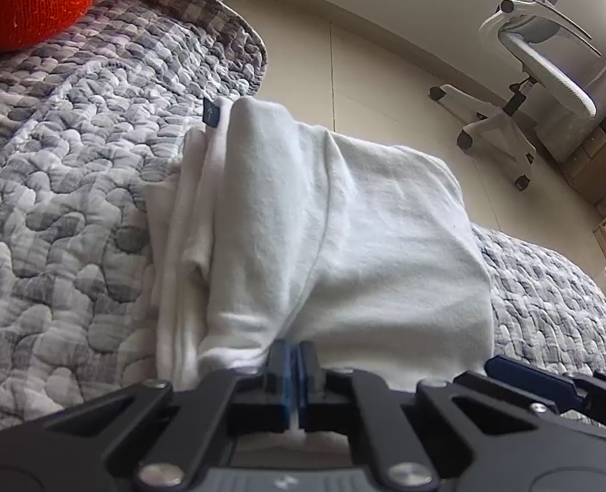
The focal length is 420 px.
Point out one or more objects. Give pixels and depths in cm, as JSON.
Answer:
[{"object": "grey quilted bed cover", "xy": [7, 250], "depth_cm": 15.6}, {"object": "white office chair", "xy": [553, 75], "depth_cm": 124.9}, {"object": "folded white garment", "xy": [337, 250], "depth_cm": 18.7}]

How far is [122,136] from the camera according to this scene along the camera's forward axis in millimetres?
238

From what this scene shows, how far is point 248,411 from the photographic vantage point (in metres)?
0.093

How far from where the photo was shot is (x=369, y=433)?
7.3 centimetres

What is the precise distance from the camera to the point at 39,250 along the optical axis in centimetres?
16.3

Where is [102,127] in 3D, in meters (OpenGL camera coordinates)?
(-0.125, 0.075, -0.238)

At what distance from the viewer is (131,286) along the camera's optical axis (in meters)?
0.173

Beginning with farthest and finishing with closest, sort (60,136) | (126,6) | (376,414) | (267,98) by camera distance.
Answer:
1. (267,98)
2. (126,6)
3. (60,136)
4. (376,414)

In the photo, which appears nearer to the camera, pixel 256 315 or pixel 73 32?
pixel 256 315

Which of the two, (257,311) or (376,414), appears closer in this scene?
(376,414)

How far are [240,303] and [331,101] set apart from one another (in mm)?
1240

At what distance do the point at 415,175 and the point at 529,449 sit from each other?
198 mm

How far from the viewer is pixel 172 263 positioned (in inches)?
6.50

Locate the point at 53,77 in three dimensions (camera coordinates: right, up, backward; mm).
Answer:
(-183, 126, -257)

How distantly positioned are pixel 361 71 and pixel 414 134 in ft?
1.220

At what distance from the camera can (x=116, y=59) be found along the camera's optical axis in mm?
294

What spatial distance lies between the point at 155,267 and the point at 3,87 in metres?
0.200

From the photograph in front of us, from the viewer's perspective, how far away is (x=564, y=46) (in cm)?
167.3
